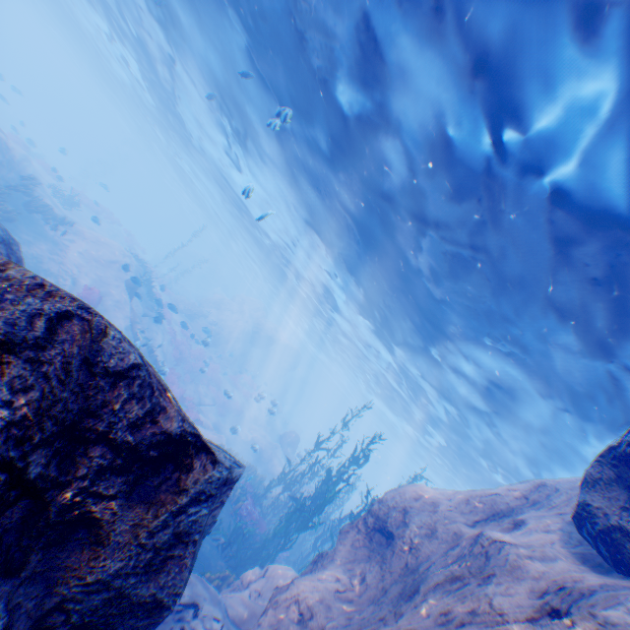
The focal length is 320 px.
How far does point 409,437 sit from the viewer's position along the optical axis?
39.8 metres

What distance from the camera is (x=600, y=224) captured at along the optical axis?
5.98 meters

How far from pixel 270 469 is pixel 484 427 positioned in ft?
58.9

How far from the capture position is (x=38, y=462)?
2.03 m

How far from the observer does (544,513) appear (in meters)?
6.16

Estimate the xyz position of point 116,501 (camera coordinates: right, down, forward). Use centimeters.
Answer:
(-153, 144, 244)

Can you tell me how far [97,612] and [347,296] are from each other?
1955 cm

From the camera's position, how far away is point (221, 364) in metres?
32.6

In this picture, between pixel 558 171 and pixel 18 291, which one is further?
pixel 558 171

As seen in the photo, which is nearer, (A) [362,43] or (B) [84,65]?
(A) [362,43]

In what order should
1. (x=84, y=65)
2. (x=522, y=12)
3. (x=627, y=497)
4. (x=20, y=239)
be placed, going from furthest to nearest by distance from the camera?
(x=84, y=65) > (x=20, y=239) > (x=522, y=12) > (x=627, y=497)

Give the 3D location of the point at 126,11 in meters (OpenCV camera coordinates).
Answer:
(-11.01, -17.74, 18.41)

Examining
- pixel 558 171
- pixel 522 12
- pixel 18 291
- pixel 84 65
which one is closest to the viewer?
pixel 18 291

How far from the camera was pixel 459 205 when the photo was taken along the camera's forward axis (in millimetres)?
8375

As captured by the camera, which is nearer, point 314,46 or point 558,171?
point 558,171

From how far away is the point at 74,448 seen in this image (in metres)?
2.29

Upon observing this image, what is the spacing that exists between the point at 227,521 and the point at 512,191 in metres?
14.1

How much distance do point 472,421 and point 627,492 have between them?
1537cm

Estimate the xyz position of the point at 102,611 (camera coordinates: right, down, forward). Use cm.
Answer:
(-161, 225, 239)

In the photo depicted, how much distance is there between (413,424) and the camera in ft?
105

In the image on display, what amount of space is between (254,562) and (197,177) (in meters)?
36.7

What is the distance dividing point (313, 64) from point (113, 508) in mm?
11187

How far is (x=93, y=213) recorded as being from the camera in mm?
32938
